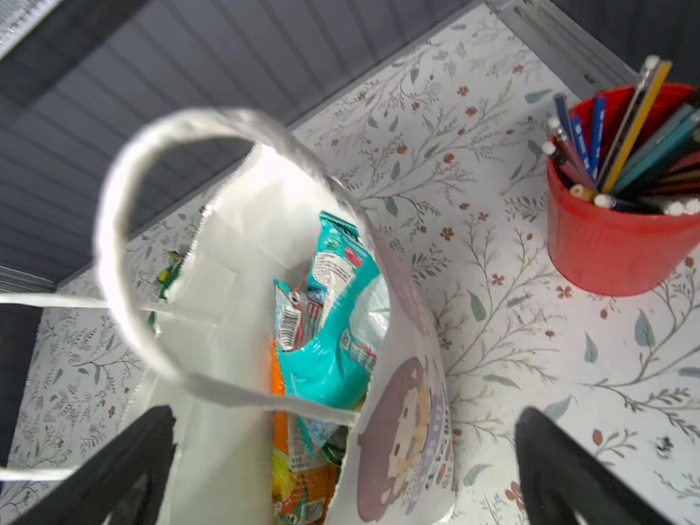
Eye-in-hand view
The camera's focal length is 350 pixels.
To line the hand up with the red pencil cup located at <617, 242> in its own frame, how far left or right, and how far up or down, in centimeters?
Shift 19.7 cm right and 3.2 cm down.
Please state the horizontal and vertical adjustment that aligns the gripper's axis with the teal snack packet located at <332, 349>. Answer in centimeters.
Move 0.6 cm left and 10.9 cm down.
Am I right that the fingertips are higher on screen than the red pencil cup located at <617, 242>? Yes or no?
No.
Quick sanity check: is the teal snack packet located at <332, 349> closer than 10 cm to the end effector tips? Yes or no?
no
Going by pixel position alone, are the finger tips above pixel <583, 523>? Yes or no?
Yes.
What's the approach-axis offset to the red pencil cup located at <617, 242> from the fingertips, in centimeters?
It's 15.1 cm.
